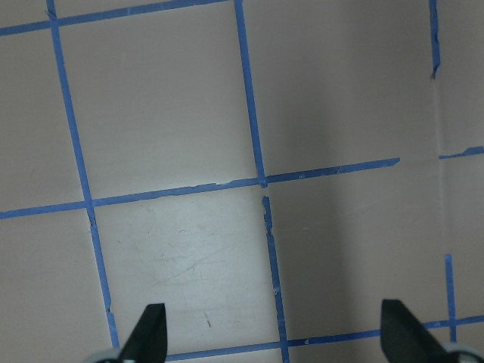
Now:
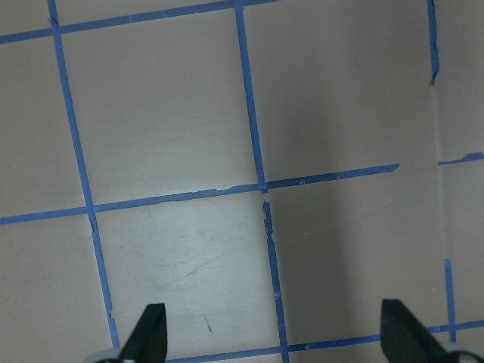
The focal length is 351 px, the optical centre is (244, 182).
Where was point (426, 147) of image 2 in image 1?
[426, 141]
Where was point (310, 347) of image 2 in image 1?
[310, 342]
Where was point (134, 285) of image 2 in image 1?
[133, 280]
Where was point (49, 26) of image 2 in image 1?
[47, 18]
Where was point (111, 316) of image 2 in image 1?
[110, 311]
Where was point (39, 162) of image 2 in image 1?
[37, 156]
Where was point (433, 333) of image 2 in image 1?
[434, 329]
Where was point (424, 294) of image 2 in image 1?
[424, 289]
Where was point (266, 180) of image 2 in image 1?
[266, 174]
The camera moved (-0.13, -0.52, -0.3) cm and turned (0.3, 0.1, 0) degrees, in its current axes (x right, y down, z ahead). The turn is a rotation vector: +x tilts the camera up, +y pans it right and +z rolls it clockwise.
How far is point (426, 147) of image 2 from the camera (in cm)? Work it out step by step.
In image 1: (426, 141)
Lens distortion: small
Without the rotation = (426, 141) rotated by (-0.3, -0.1, 0) degrees = (425, 143)
Shift in y = 143 - 147 = -4 px, too small to triangulate
Depth ≈ 47.2 cm
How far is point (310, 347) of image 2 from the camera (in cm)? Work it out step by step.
In image 1: (310, 342)
Lens distortion: small
Without the rotation = (310, 342) rotated by (-0.3, -0.1, 0) degrees = (310, 344)
Shift in y = 344 - 347 = -3 px, too small to triangulate
Depth ≈ 51.0 cm
